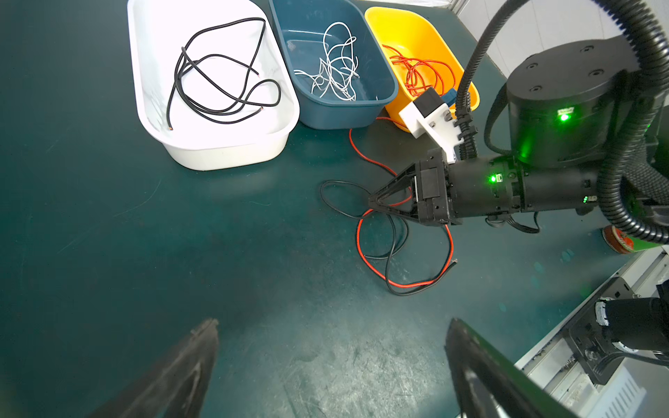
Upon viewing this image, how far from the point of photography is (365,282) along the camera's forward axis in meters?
0.29

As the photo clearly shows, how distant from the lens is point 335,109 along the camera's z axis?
0.32 m

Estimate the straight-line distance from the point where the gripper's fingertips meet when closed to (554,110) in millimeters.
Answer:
181

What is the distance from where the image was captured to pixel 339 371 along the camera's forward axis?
24.3 cm

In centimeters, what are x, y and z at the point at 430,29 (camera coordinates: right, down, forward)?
(20.4, -32.5, 47.2)

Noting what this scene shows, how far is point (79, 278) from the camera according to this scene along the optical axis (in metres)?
0.21

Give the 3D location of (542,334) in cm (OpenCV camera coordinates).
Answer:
(29.8, 17.5, 32.8)

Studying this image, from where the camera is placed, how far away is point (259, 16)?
0.34 metres

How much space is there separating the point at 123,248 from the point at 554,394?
1.733 feet

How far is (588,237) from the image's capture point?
44.0cm

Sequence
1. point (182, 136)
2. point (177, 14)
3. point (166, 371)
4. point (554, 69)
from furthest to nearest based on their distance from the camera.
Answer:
point (177, 14) > point (182, 136) > point (554, 69) > point (166, 371)

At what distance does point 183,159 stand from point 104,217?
93mm

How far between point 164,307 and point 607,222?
2.514ft

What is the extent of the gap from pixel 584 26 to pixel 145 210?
884 millimetres

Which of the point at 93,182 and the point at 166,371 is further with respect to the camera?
the point at 93,182

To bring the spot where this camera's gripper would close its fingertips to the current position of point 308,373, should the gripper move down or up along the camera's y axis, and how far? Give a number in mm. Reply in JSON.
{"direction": "down", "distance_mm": 111}

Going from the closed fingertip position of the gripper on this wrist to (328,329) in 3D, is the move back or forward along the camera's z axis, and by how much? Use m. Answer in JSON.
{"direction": "forward", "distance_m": 0.162}

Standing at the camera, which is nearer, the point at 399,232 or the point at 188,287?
the point at 188,287

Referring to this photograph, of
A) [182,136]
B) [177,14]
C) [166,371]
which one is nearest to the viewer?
[166,371]

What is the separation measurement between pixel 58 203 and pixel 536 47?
944 millimetres

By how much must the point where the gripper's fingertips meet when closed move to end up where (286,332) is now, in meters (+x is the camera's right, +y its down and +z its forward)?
(-0.044, 0.076, 0.150)

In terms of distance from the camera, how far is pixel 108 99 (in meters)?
0.29

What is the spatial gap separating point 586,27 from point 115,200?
2.970ft

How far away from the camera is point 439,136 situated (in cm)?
25.9

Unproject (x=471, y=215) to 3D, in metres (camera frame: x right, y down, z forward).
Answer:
(0.139, 0.013, 0.231)

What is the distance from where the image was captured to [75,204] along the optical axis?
0.24 metres

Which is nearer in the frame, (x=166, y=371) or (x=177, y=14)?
(x=166, y=371)
